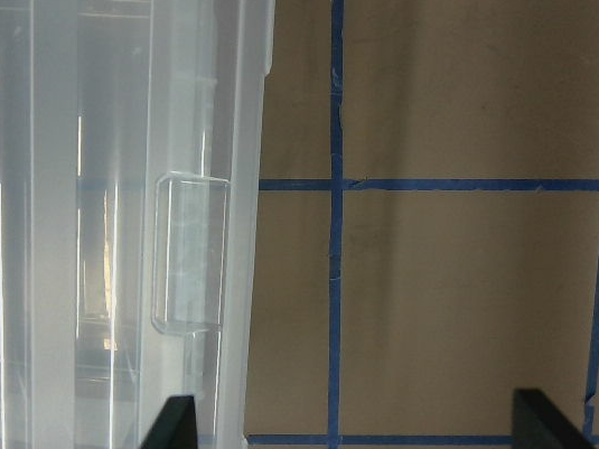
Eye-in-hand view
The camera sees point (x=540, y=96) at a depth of 43.2 cm.
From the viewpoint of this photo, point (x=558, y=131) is 43.7 cm away.
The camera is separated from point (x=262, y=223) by 45.8 cm.
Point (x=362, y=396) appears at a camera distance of 48.1 cm.
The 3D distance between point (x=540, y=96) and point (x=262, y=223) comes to 26.0 cm.
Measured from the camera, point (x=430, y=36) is 42.7 cm away.
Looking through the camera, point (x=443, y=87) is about 43.4 cm away.
